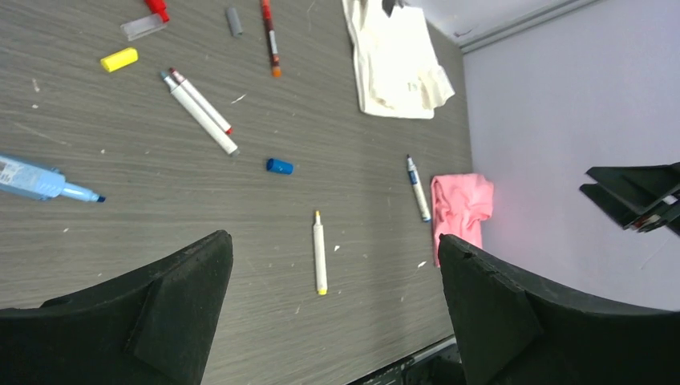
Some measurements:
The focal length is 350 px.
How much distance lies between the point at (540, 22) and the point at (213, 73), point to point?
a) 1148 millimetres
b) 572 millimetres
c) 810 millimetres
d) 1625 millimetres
c)
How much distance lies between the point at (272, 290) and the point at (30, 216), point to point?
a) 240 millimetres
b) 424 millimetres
a)
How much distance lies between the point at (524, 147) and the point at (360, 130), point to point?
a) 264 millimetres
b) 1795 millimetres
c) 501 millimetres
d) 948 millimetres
c)
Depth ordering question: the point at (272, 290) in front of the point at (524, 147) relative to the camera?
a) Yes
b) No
a)
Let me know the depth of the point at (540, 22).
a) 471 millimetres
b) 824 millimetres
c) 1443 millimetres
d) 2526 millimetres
b)
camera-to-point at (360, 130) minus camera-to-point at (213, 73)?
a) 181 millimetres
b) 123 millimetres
a)
